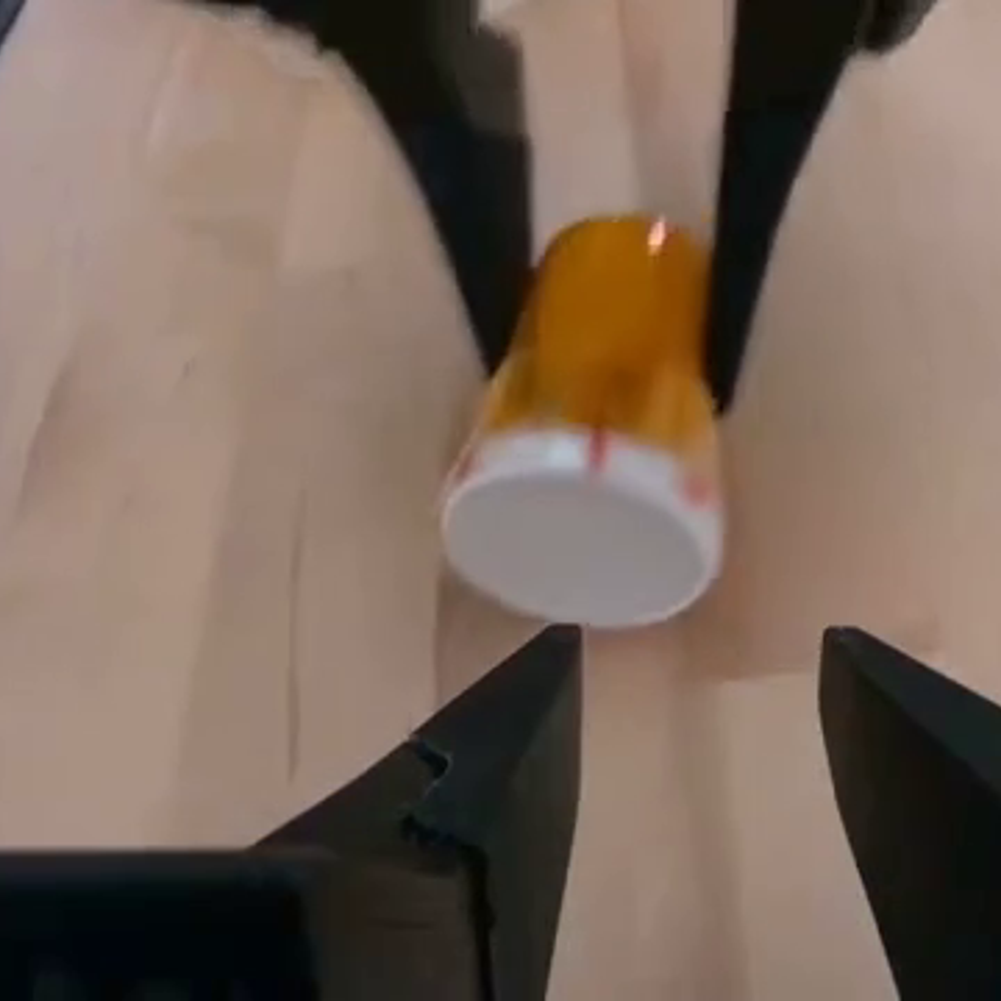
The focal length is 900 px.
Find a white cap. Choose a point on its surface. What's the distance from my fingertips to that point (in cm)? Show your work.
Where the fingertips would meet: pixel (713, 660), depth ≈ 10.9 cm
White cap: pixel (576, 543), depth ≈ 13.4 cm
Ahead = object depth − fingertip depth = 13.4 − 10.9 = 2.5 cm
Right of the fingertips ≈ -1.8 cm
Down from the fingertips ≈ -1.3 cm
Distance = √(ahead² + right² + down²) = √(2.5² + (-1.8)² + (-1.3)²) = 3.3 cm
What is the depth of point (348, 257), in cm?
22.1
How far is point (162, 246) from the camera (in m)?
0.225
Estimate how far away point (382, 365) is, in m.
0.201
